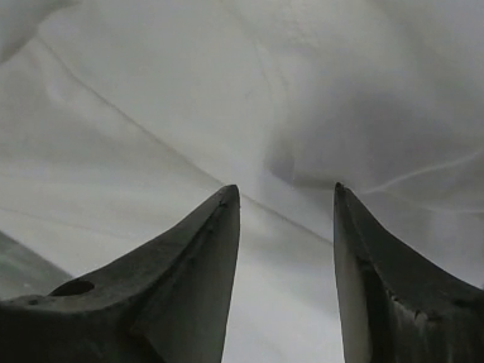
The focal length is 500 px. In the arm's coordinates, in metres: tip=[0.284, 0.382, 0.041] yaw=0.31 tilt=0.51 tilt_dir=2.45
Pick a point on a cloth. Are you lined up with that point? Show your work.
Cloth: pixel (439, 24)
Spot straight below the gripper: (301, 170)
Gap right in the picture ~ 0.040 m
Gap up in the picture ~ 0.055 m
Picture right, in the arm's axes = (cos(yaw), sin(yaw)) = (cos(0.31), sin(0.31)) = (0.952, 0.305)
Picture up, in the arm's axes = (-sin(yaw), cos(yaw)) = (-0.305, 0.952)
Move = gap right * picture right + gap up * picture up = 0.040 * (0.952, 0.305) + 0.055 * (-0.305, 0.952) = (0.021, 0.065) m
New position = tip + move = (0.284, 0.382) + (0.021, 0.065) = (0.305, 0.447) m
Length of the move = sqrt(0.021**2 + 0.065**2) = 0.068 m
Lined up (within 0.02 m)? 0.068 >= 0.02, so no
